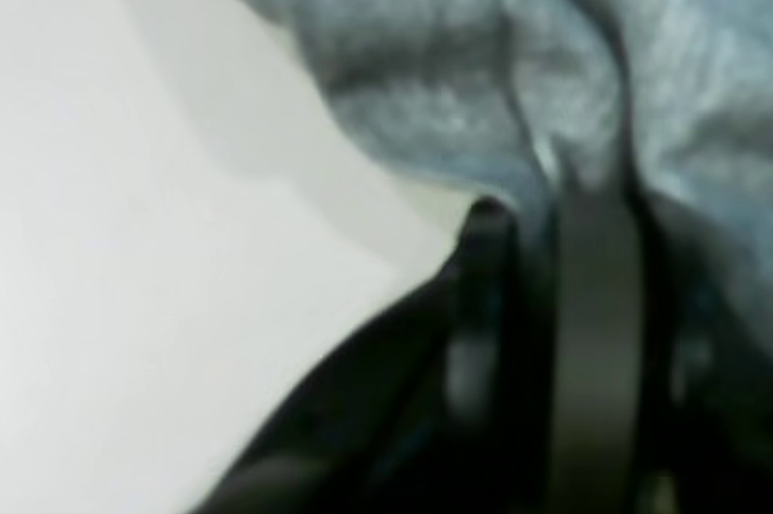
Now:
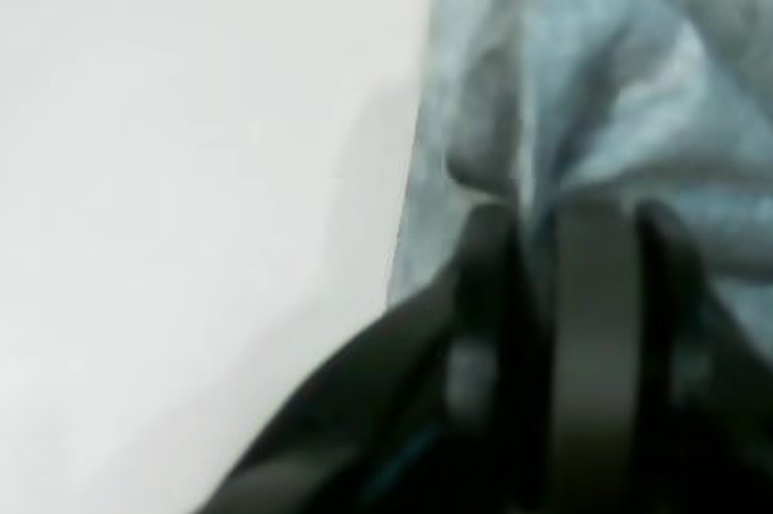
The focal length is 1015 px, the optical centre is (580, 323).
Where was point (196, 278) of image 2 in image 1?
out of view
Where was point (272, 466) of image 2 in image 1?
on the gripper
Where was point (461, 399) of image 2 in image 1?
on the gripper
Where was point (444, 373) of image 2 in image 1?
on the gripper
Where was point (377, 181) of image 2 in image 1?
out of view
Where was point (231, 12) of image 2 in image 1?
out of view
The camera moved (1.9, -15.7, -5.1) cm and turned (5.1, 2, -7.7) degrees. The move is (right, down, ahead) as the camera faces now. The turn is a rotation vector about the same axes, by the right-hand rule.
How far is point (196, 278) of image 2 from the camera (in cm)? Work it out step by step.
In image 1: out of view, so can't triangulate
Depth: about 17.7 cm
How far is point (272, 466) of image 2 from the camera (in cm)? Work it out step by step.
In image 1: it moves with the camera, so can't triangulate
Depth: about 8.0 cm
